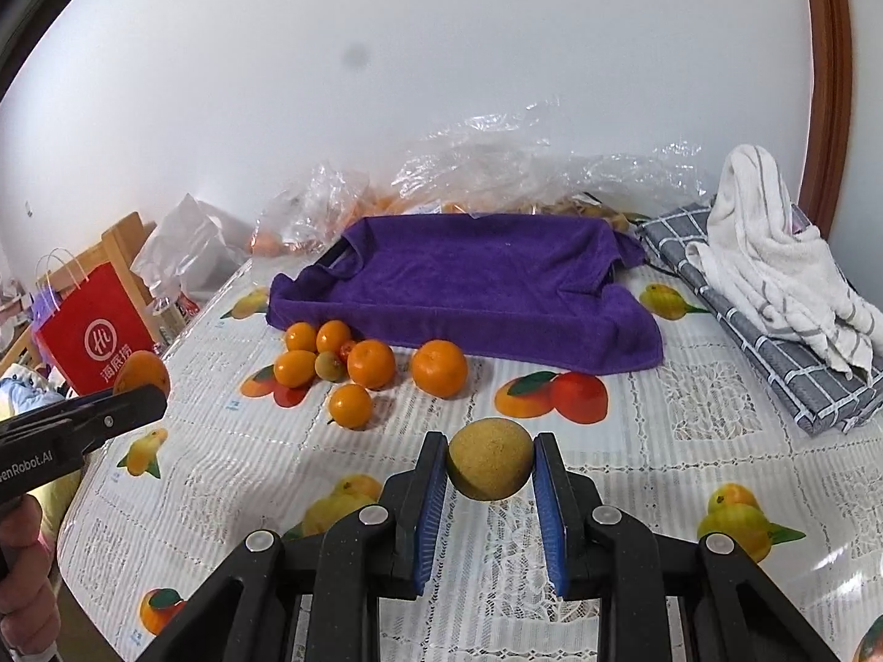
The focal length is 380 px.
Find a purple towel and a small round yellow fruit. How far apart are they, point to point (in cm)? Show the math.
Purple towel: pixel (524, 288), depth ≈ 37.5 cm
Small round yellow fruit: pixel (490, 454), depth ≈ 10.7 cm
Offset across the image ≈ 9.7 cm
Depth offset = 37.5 - 10.7 = 26.8 cm
Straight-line distance = sqrt(offset across the image^2 + depth offset^2) = sqrt(9.7^2 + 26.8^2) = 28.5 cm
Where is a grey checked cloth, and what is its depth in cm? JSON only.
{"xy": [814, 394], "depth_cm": 20.8}
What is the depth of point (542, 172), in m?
0.44
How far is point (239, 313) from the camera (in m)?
0.41
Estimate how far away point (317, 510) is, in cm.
21.3
